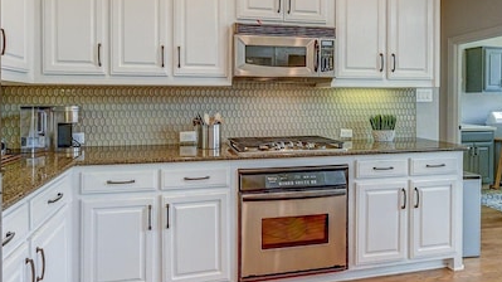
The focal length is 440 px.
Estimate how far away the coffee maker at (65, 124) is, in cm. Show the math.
Endpoints: (66, 104), (66, 148)
Real size ≈ 29.1 cm
Size in the image = 148 - 104 = 44 px
Depth = focal length · real size / size in the image = 440 · 29.1 / 44 = 291.0 cm
